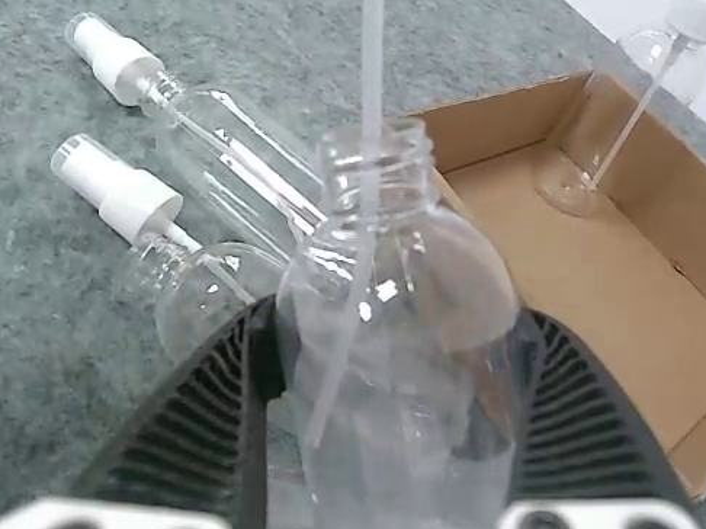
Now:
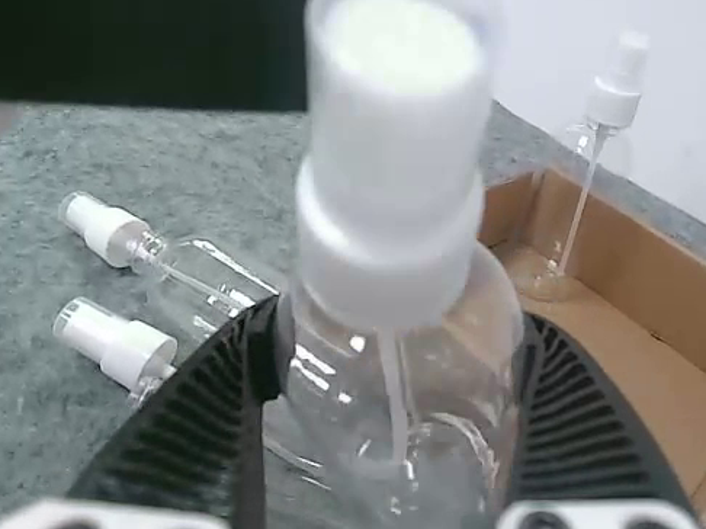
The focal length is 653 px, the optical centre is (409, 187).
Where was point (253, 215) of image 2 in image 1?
[276, 71]
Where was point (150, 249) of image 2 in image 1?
[164, 92]
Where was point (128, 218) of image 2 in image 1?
[142, 53]
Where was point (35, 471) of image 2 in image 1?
[21, 313]
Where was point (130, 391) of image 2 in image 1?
[130, 245]
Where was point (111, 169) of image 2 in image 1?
out of view
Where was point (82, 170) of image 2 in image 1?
out of view
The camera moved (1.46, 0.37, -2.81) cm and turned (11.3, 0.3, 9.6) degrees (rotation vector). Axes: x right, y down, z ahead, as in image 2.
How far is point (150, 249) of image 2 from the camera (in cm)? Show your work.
Match in image 1: (164, 92)
Lens distortion: small
With the camera's turn undone = (164, 92) rotated by (-11.3, -0.3, -9.6) degrees = (159, 263)
Parallax in y = 263 − 249 = 14 px
Pixels from centre = 263 − 187 = 76 px
Depth = (focal length × move down − pixels from centre × move ahead) ÷ parallax = (653 × 0.37 − 76 × (-2.81)) ÷ 14 = (241.61 − (-213.56)) ÷ 14 = 455.17 ÷ 14 = 32.5 cm
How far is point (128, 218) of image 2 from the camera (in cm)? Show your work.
Match in image 1: (142, 53)
Lens distortion: small
With the camera's turn undone = (142, 53) rotated by (-11.3, -0.3, -9.6) degrees = (134, 229)
Parallax in y = 229 − 218 = 11 px
Pixels from centre = 229 − 187 = 42 px
Depth = (focal length × move down − pixels from centre × move ahead) ÷ parallax = (653 × 0.37 − 42 × (-2.81)) ÷ 11 = (241.61 − (-118.02)) ÷ 11 = 359.63 ÷ 11 = 32.7 cm
